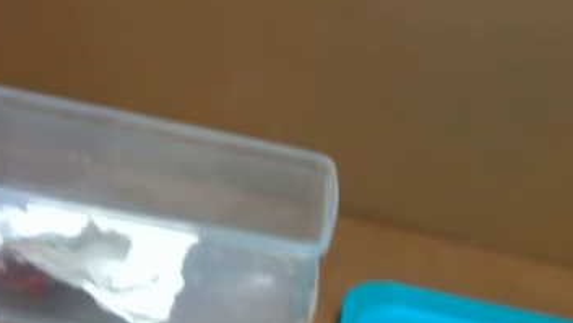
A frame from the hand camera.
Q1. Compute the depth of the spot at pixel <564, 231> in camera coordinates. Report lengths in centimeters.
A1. 59.4cm

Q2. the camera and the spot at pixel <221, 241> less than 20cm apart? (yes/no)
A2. no

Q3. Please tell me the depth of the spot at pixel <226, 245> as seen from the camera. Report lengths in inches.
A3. 13.0in

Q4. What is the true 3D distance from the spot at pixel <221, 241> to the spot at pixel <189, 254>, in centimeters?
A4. 2.6cm

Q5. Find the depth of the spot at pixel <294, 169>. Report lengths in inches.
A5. 19.4in

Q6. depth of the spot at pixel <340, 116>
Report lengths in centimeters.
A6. 60.0cm

